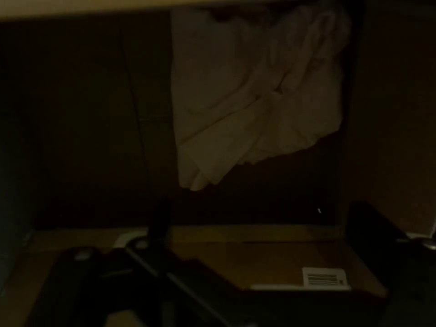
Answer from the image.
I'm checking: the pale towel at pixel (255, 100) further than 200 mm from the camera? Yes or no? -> yes
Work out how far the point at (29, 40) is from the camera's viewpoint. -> 430 mm
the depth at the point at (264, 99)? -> 436 mm
